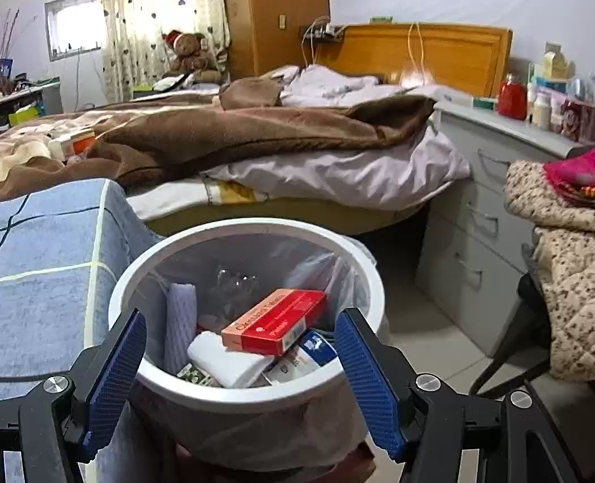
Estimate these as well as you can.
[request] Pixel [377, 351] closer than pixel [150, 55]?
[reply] yes
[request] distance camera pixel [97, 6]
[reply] 1.93 m from the camera.
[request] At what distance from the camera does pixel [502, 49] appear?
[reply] 0.88 m from the camera.
